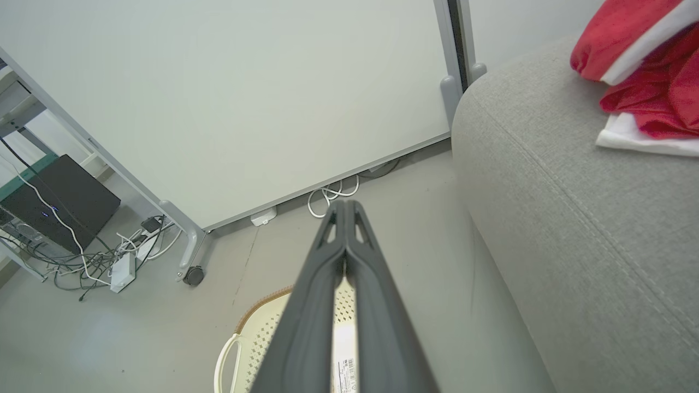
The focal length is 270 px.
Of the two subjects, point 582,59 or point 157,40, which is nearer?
point 582,59

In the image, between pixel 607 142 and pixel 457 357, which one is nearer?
pixel 607 142

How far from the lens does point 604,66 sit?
20.7cm

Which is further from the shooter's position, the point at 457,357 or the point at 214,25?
the point at 214,25

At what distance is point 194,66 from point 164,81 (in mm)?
92

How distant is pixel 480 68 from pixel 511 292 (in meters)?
0.573

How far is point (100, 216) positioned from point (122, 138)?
142.9 cm

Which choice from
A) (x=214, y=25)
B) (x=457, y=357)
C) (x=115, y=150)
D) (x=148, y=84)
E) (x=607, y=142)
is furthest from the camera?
(x=115, y=150)

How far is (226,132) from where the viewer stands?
2.463 ft

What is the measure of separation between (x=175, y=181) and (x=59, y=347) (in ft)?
2.839

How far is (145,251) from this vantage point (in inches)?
46.36

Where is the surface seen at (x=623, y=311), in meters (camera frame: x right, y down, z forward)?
(0.183, 0.078, 0.166)

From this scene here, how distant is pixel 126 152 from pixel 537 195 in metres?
0.991

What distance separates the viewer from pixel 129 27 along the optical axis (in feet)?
1.874

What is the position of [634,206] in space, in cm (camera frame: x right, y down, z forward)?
(20.7, 0.8, 18.1)

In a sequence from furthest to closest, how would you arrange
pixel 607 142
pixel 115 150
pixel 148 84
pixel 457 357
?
pixel 115 150
pixel 148 84
pixel 457 357
pixel 607 142

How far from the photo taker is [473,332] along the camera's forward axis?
474mm

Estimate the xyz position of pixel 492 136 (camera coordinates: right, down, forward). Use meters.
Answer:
(0.184, -0.074, 0.335)

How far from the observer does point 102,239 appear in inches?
61.59

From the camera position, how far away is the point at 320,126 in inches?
29.83

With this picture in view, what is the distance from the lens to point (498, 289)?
508mm

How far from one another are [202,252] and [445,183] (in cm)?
88.1

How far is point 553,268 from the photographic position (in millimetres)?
229
